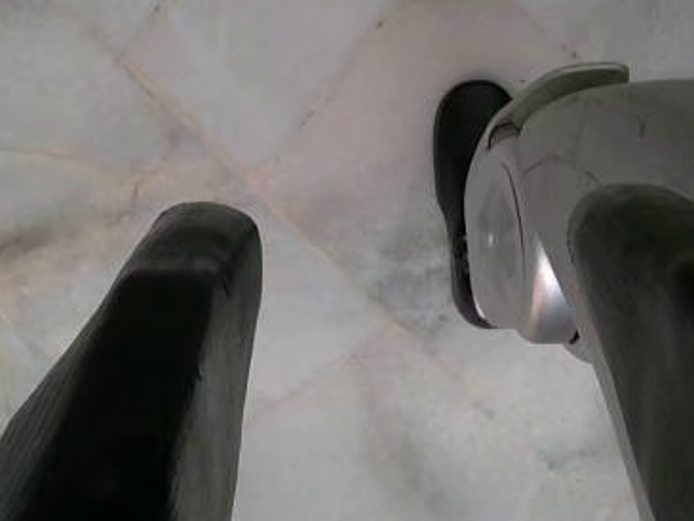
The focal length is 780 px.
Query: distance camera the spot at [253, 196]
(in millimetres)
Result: 620 millimetres
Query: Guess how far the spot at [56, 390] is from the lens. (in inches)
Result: 2.7 inches
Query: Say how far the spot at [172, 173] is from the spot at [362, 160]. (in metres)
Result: 0.154 metres
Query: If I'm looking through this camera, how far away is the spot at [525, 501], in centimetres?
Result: 66.8 centimetres
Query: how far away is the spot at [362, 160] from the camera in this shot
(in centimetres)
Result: 60.3 centimetres
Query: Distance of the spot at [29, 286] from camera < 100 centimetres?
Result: Yes
